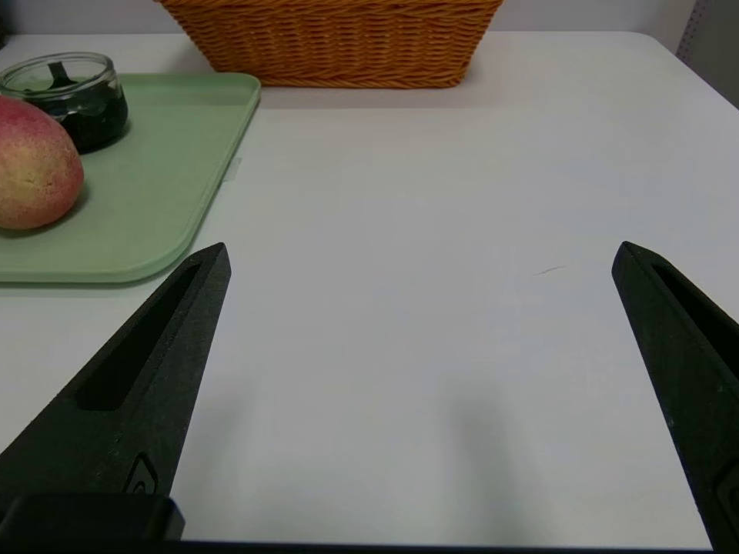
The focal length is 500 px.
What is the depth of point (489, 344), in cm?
23.0
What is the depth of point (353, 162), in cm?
35.3
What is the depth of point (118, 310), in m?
0.250
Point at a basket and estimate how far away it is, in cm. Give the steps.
Position in the image: (305, 43)
Edge pixels: (195, 44), (476, 44)
Size in pixels = 476 - 195 = 281 px
True size: about 23.8 cm
Depth = focal length * true size / size in pixels = 500 * 23.8 / 281 = 42.3 cm
